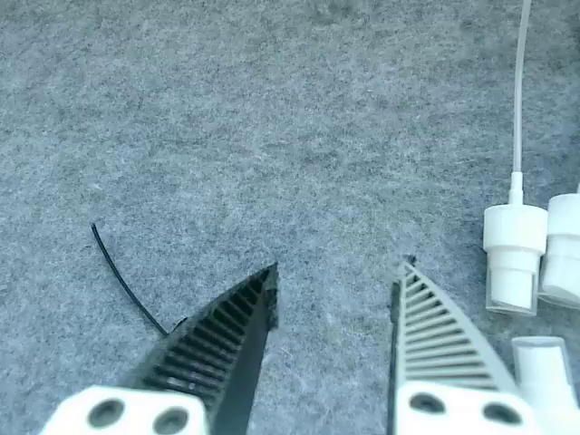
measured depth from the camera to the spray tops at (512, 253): 6 inches
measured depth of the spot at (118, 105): 9 inches
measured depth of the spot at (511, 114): 8 inches
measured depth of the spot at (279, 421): 6 inches
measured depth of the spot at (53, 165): 9 inches
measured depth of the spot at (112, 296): 7 inches
